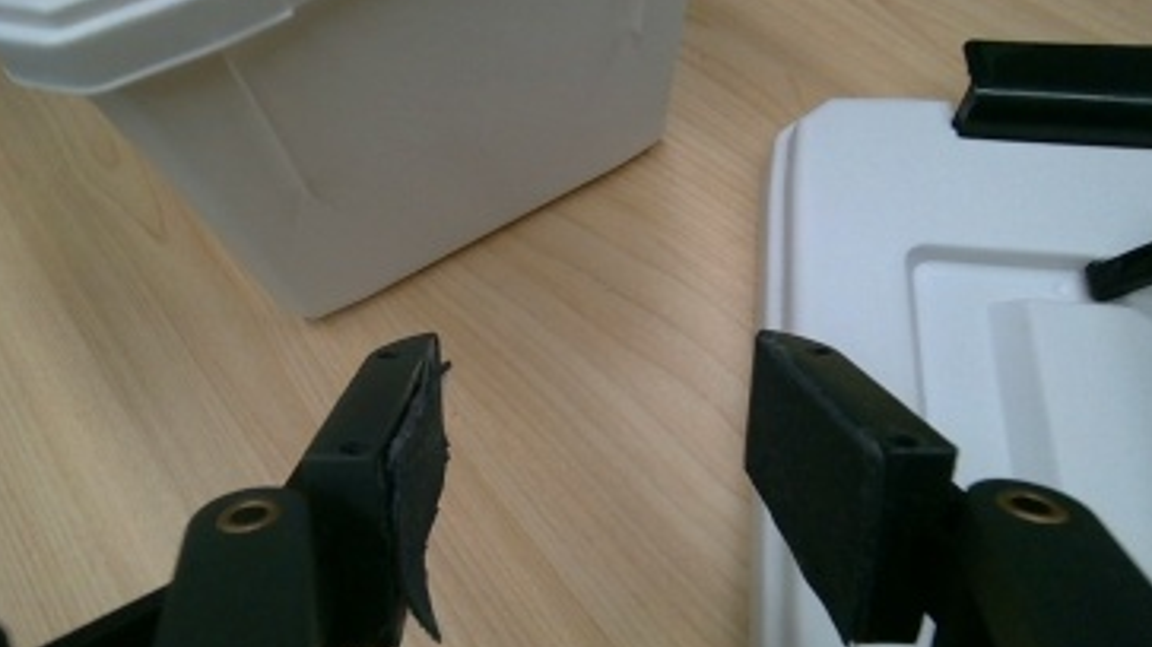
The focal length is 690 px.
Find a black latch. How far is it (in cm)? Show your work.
Pixel: (1080, 90)
Endpoints: (1078, 143), (1080, 44)
Size in the image = √((1080 − 1078)² + (143 − 44)²) = 99 px
Physical size ≈ 3.1 cm
Distance = focal length × physical size ÷ size in the image = 690 × 3.1 ÷ 99 = 21.6 cm
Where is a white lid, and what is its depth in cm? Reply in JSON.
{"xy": [982, 337], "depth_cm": 19.6}
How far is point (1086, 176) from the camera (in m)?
0.211
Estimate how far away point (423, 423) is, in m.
0.088
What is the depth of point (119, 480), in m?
0.220
